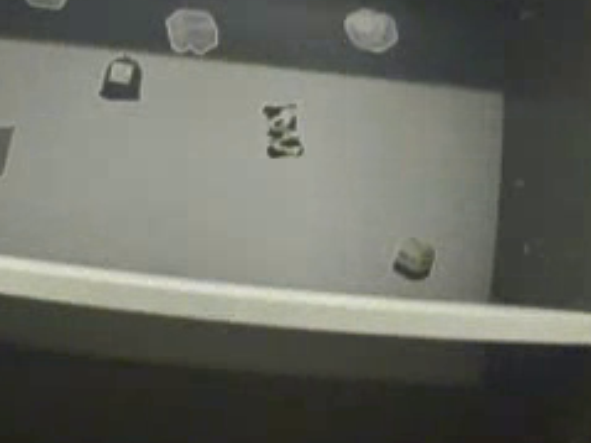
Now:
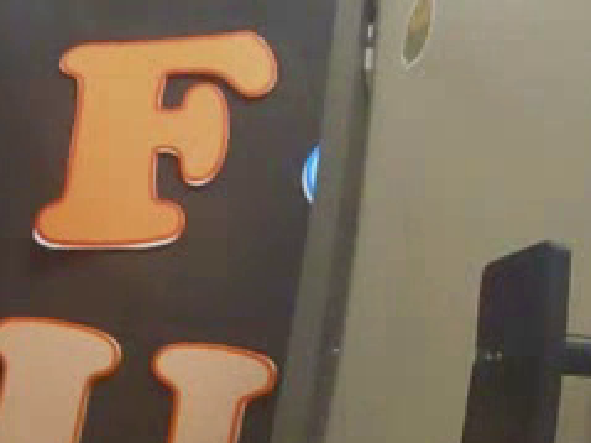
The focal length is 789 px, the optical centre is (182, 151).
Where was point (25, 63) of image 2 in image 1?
out of view
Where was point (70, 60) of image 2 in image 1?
out of view
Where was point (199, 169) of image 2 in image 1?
out of view
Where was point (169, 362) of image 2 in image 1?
out of view
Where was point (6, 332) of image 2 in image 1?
out of view
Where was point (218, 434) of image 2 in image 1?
out of view
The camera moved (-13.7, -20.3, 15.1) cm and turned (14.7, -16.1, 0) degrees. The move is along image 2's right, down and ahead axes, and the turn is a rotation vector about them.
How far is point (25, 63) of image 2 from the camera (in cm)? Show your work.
Match in image 1: out of view, so can't triangulate
Depth ≈ 97.7 cm
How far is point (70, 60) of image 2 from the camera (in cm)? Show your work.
Match in image 1: out of view, so can't triangulate
Depth ≈ 97.0 cm
